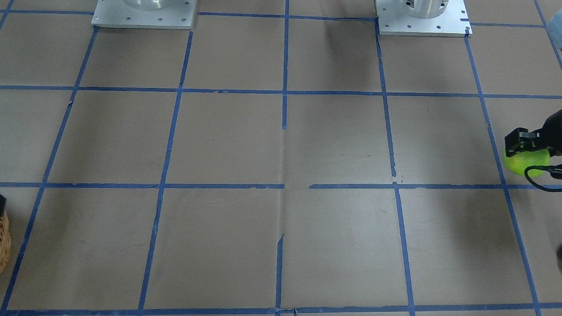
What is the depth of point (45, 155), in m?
0.861
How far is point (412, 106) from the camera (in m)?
0.969
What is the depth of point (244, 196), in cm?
83.7
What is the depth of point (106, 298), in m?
0.729
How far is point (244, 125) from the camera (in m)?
0.919
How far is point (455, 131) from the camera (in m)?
0.943
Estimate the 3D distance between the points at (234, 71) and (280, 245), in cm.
43.6
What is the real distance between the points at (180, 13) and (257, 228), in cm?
61.6
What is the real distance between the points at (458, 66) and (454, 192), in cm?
34.7
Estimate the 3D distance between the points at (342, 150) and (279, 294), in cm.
32.6
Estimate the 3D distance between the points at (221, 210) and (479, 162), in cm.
57.0
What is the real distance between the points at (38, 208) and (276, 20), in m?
0.687
